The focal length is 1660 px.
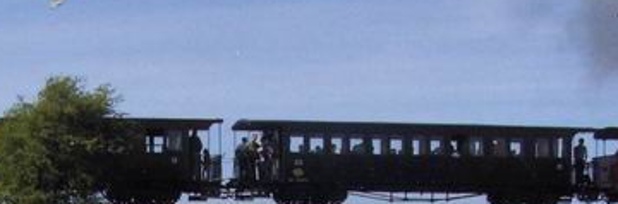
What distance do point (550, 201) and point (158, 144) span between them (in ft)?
36.5

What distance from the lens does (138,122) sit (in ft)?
133

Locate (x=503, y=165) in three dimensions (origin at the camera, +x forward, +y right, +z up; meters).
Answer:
(45.50, 5.30, -1.73)

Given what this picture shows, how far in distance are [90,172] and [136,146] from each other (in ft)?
12.8

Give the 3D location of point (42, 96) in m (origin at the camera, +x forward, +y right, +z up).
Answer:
(36.04, -5.80, 0.11)

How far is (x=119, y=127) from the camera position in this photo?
36.5m

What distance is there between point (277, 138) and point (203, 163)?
2.08 m

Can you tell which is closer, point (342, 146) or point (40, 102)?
point (40, 102)

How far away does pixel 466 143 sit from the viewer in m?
45.4

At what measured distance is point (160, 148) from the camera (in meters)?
42.6

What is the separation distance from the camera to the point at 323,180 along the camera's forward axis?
44.0 meters

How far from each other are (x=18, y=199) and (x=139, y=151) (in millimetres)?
7121

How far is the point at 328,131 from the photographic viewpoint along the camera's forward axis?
4426cm

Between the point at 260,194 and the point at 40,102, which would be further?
the point at 260,194

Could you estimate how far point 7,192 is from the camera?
34.5 metres

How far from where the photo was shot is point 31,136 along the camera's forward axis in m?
35.3

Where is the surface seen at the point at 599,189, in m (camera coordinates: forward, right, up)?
(45.77, 7.95, -2.39)

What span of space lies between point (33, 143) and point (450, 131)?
14.2m

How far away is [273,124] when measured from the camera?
43.8 metres

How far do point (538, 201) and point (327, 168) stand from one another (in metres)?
6.22
